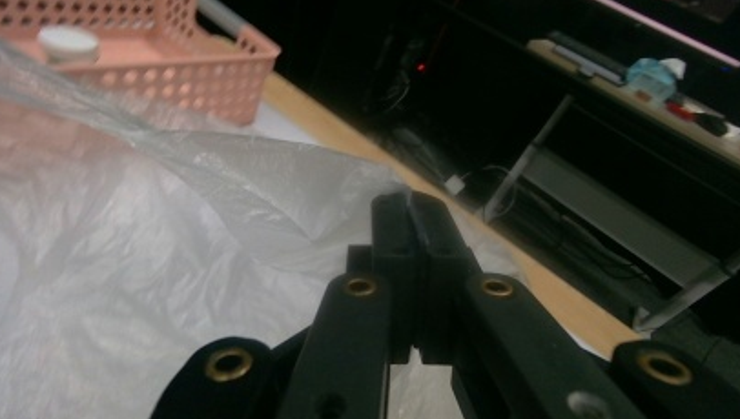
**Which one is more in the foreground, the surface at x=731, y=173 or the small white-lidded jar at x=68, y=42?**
the small white-lidded jar at x=68, y=42

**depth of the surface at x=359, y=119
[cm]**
about 182.2 centimetres

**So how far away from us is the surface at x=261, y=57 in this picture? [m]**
about 0.375 metres

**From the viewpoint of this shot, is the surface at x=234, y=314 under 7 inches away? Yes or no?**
no

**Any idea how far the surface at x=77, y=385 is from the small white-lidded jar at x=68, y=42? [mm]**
about 278 millimetres

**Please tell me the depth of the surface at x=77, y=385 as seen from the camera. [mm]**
about 201 millimetres

